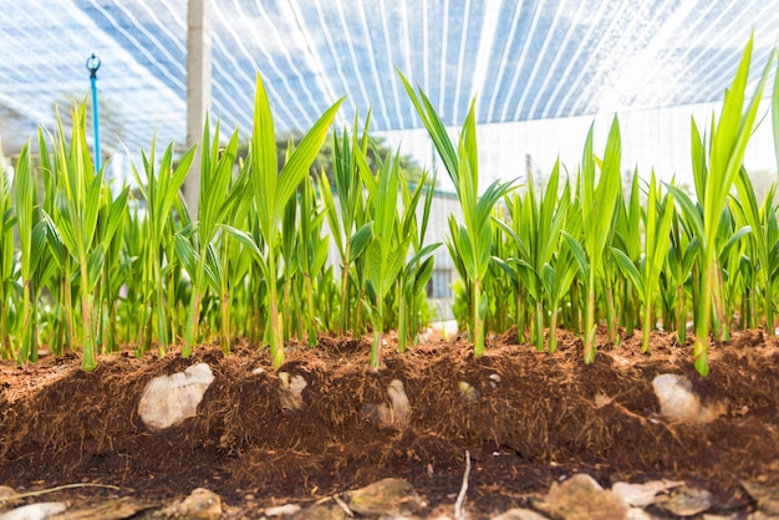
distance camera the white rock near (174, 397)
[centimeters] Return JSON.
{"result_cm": 161}
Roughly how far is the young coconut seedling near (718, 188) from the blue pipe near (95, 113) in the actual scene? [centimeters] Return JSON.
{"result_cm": 185}
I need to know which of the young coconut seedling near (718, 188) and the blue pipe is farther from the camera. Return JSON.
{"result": "blue pipe"}
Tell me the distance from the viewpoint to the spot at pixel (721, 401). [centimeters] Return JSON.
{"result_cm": 146}
